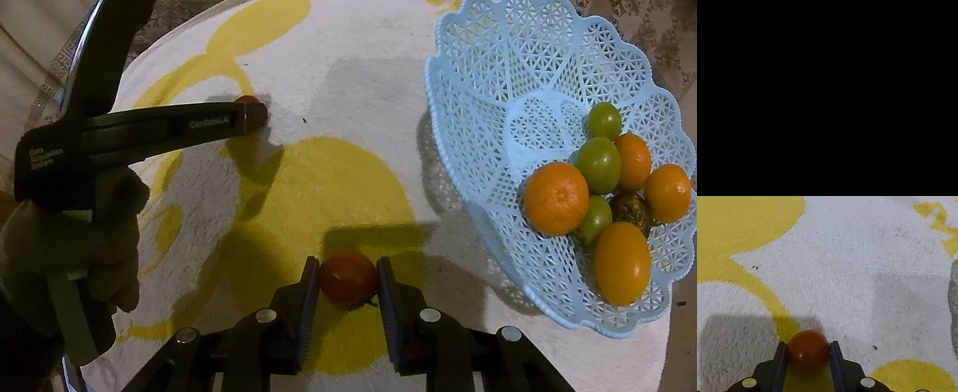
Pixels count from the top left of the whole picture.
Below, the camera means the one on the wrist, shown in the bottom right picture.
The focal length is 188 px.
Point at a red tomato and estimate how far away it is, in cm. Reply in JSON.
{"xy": [808, 351], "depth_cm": 10.9}
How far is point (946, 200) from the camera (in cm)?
19.8
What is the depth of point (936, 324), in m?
0.141
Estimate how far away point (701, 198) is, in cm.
17.5
